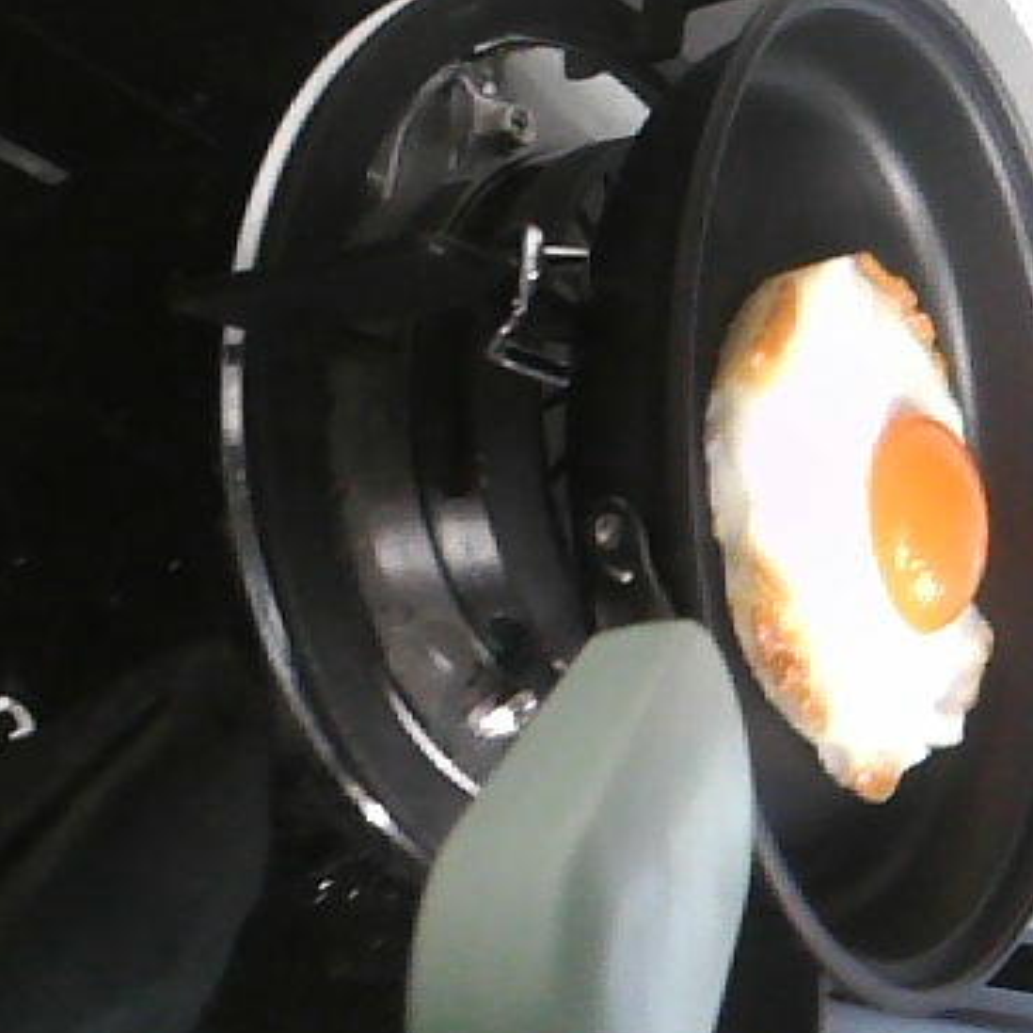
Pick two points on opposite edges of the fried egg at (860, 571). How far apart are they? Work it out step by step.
Real span ≈ 9.4 cm
Opposite edges: (797, 268), (903, 777)
Apparent span = √((903 − 797)² + (777 − 268)²) = 520 px
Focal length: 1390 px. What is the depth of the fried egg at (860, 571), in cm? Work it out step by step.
Depth = focal length × real span ÷ apparent span = 1390 × 9.4 ÷ 520 = 25.1 cm
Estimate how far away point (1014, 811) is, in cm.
27.1
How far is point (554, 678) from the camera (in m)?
0.25
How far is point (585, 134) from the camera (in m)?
0.28
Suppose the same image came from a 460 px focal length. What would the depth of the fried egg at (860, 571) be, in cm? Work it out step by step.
Depth = focal length × real span ÷ apparent span = 460 × 9.4 ÷ 520 = 8.3 cm
